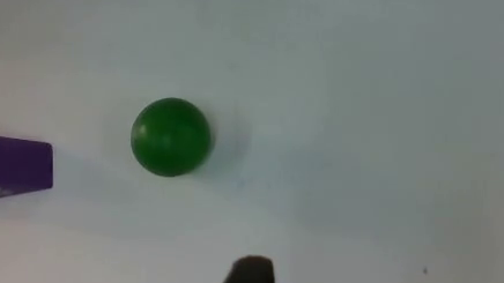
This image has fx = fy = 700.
(1) With the triangular block at (4, 170) as the goal, is the required motion of the green ball to the left or to the right in the image?
Solution: Left.
(2) Is the green ball too wide to fit between gripper fingers opened all the way to 4 inches? Answer yes or no.
Solution: No.
